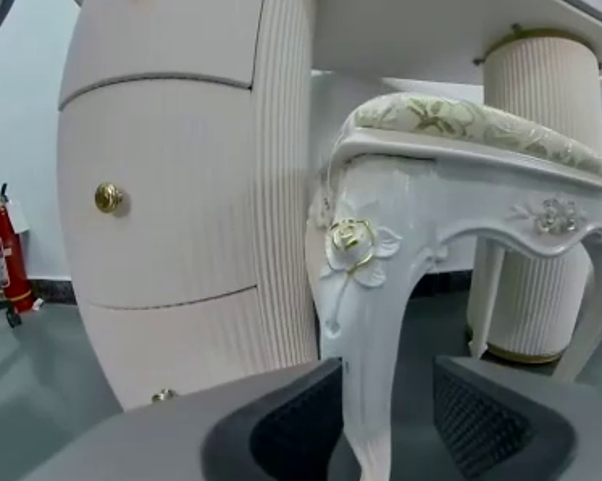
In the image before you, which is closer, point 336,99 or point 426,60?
point 426,60

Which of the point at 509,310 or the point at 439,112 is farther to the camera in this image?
the point at 509,310

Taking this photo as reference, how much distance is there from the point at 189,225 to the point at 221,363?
0.190 metres

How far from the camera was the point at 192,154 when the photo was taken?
283 mm

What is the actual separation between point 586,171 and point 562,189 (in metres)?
0.030

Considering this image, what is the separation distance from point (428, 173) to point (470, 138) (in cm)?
3.1

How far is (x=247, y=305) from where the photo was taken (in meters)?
0.337

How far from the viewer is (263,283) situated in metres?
0.348

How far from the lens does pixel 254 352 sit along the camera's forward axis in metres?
0.350

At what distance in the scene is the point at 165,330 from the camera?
31.3 cm

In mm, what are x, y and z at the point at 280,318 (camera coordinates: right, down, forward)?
(-35, 118, 373)

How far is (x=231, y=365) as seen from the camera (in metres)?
0.337

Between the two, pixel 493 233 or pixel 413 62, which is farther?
pixel 413 62

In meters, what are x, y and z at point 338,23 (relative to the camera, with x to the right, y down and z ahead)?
(0.041, -0.430, 0.391)

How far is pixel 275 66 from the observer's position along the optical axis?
31.4 centimetres

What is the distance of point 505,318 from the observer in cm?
37.6

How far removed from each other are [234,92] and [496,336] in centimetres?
65.3

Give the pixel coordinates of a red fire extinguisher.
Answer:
[7,254]
